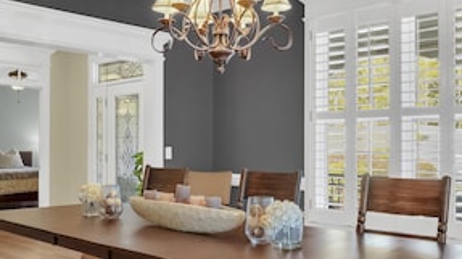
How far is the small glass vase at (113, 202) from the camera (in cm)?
275.4
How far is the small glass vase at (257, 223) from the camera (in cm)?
210.7
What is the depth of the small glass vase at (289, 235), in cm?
199.9
